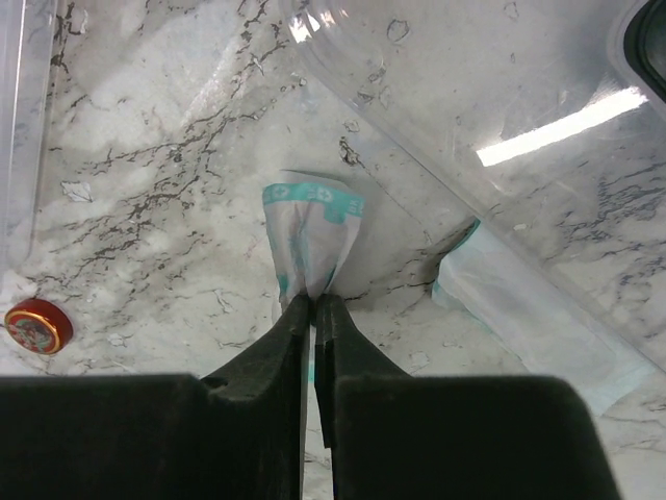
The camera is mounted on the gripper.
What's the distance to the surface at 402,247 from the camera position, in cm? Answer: I'd estimate 13.8 centimeters.
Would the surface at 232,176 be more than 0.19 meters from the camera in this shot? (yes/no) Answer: No
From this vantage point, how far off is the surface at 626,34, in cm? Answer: Maybe 8.4 centimeters.
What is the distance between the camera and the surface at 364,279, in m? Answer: Its depth is about 0.145 meters.
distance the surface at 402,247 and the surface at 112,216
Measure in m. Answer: Best guess: 0.104 meters.
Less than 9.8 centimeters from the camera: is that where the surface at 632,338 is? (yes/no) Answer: No
